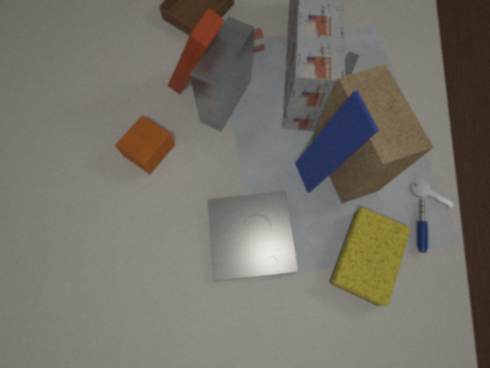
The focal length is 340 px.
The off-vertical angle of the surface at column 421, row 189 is 89 deg.
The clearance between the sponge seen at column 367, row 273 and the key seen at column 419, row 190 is 54 mm.
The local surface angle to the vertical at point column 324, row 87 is 0 deg.
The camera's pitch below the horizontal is 71 deg.
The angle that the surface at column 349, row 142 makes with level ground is 76 deg.
